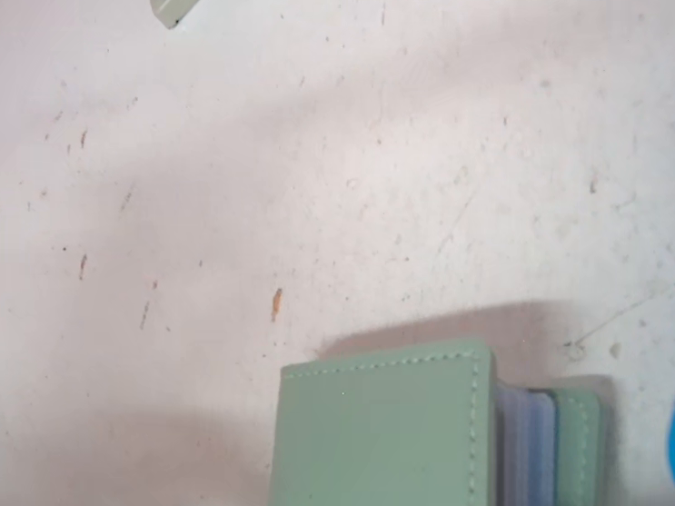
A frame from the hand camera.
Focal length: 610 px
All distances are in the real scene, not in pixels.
Q: What's the as-the-crow-flies distance from the spot at (436, 172) to the spot at (186, 10)? Reply in plain English.
A: Going straight from the spot at (436, 172) to the spot at (186, 10) covers 15.9 cm.
Q: Depth ordering question: the spot at (186, 10) in front of the spot at (594, 466) relative to the camera?
A: no
Q: How far does the spot at (323, 192) sit from the spot at (424, 320)? Reply in plain English.
A: Measured in 3D, the distance from the spot at (424, 320) to the spot at (323, 192) is 5.6 cm.
